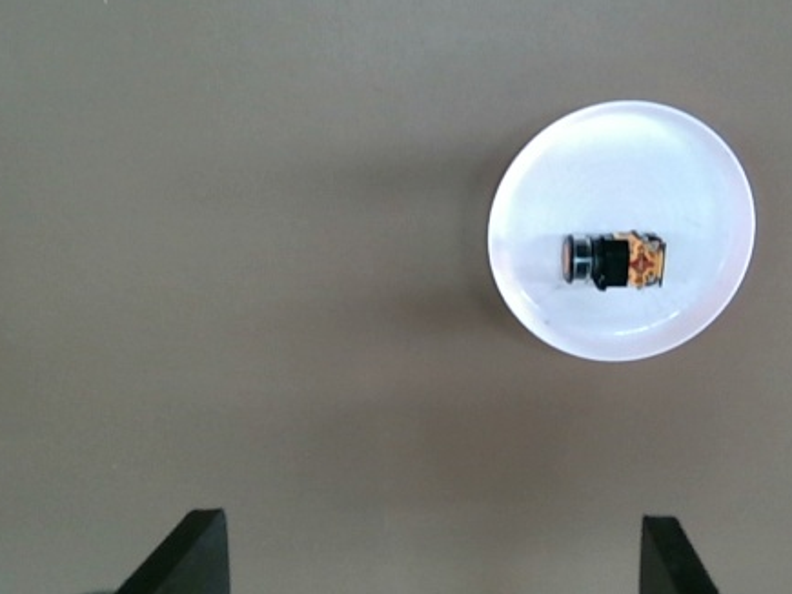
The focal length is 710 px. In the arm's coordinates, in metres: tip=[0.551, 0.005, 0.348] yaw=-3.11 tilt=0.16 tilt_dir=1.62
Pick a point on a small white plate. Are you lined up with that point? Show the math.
Small white plate: at (621, 164)
Spot straight below the gripper: (464, 223)
Error right in the image ~ 0.109 m
Error up in the image ~ 0.042 m
Image right, in the arm's axes = (cos(yaw), sin(yaw)) = (cos(-3.11), sin(-3.11)) = (-1.000, -0.032)
Image up, in the arm's axes = (-sin(yaw), cos(yaw)) = (0.032, -1.000)
Move = error right * image right + error up * image up = 0.109 * (-1.000, -0.032) + 0.042 * (0.032, -1.000) = (-0.108, -0.045) m
Target = tip + move = (0.551, 0.005) + (-0.108, -0.045) = (0.443, -0.040) m
Distance to move = sqrt((-0.108)**2 + (-0.045)**2) = 0.117 m
Lined up (within 0.02 m)? 0.117 >= 0.02, so no
